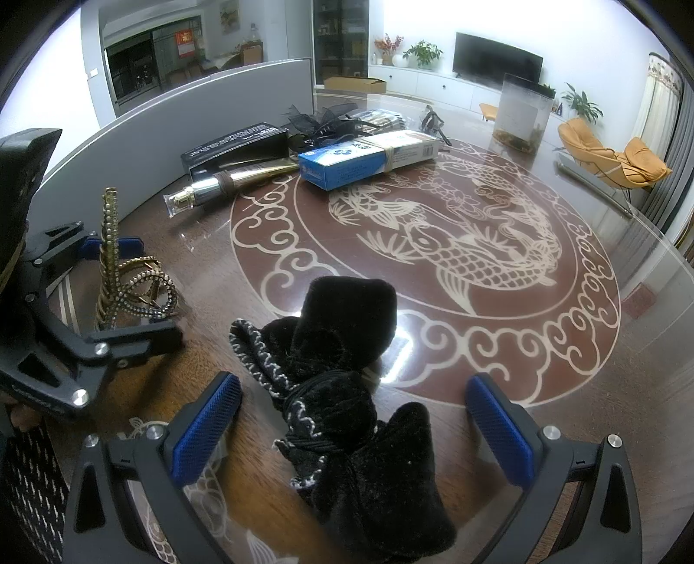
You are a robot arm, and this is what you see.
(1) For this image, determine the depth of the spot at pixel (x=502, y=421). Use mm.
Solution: ~72 mm.
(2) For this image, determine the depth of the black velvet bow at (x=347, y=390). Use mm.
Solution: ~73 mm.
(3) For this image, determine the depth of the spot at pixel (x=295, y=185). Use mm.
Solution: ~208 mm.
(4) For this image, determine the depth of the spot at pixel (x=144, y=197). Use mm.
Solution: ~210 mm.
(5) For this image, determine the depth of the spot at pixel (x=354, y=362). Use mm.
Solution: ~86 mm.
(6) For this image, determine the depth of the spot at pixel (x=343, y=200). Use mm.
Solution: ~193 mm.
